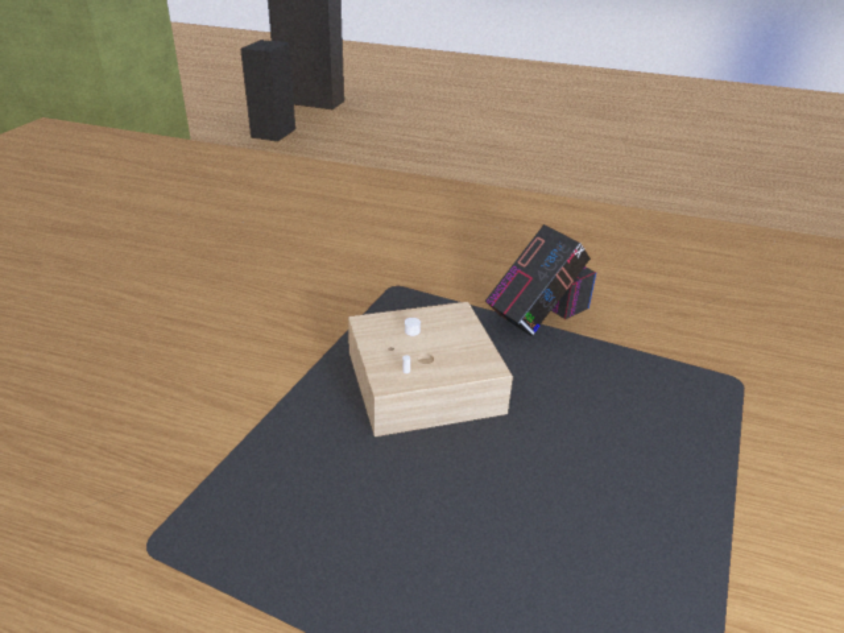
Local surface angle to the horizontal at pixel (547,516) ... 0°
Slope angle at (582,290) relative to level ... 90°
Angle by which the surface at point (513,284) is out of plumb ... 49°
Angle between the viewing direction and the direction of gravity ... 55°
